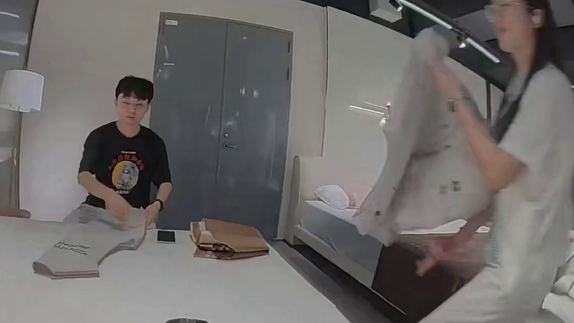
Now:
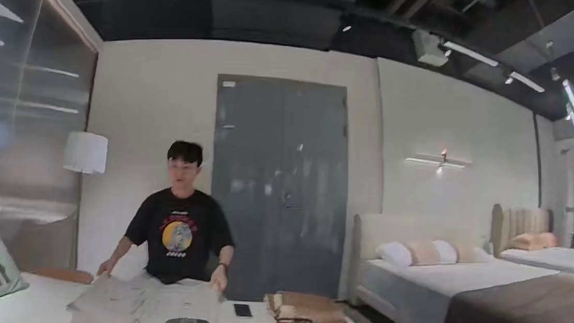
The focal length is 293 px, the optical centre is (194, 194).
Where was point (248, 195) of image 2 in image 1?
[187, 133]
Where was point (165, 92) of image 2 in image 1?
[106, 30]
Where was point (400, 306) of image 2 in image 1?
[335, 246]
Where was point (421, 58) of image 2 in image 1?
[374, 12]
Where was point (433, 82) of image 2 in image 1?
[383, 36]
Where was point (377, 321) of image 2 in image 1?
[311, 257]
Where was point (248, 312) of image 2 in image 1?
[171, 238]
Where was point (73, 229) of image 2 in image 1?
[12, 171]
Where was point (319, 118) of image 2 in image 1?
[262, 60]
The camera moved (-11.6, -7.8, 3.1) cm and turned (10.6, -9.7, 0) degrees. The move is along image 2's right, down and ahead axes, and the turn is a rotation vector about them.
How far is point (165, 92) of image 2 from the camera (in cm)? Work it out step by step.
Same point in image 1: (106, 30)
Lens distortion: too large to triangulate
Estimated depth: about 300.7 cm
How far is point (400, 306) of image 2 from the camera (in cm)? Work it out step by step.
Same point in image 1: (335, 246)
Lens distortion: too large to triangulate
Estimated depth: about 179.4 cm
